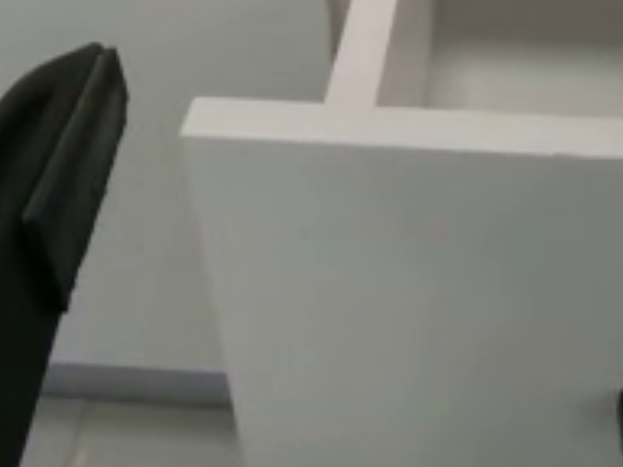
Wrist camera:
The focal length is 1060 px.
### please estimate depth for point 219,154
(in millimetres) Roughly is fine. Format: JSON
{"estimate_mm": 290}

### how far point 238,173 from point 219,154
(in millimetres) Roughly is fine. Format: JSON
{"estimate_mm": 8}

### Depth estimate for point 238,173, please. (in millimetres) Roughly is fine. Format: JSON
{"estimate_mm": 293}

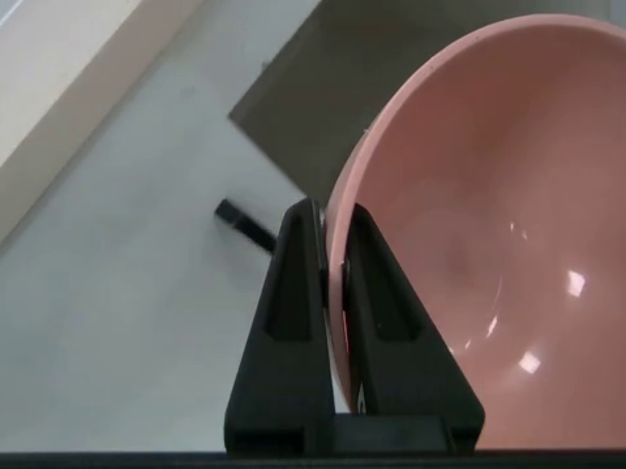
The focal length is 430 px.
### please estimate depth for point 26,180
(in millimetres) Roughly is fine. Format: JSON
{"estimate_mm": 194}

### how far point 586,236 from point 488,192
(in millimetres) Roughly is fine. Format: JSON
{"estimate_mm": 43}

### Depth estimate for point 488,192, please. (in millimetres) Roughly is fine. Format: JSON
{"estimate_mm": 172}

